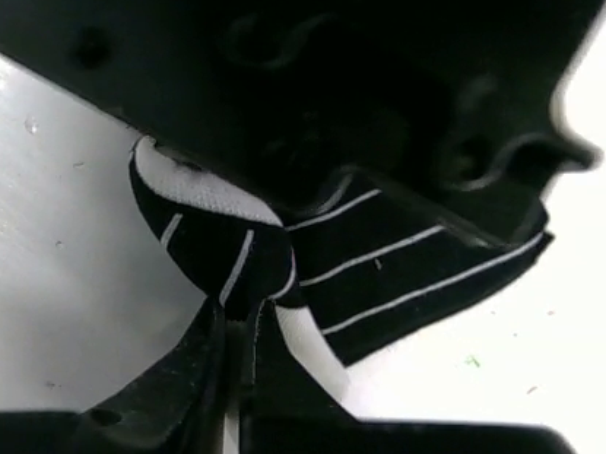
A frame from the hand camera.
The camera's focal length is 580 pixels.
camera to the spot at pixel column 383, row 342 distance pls 6.8 in
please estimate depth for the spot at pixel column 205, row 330 4.6 in
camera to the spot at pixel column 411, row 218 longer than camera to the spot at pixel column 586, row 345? no
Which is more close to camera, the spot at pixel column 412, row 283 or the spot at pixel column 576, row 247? the spot at pixel column 412, row 283
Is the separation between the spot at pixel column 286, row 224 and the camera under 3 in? no
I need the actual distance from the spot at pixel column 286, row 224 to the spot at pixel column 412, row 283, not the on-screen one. 1.7 in
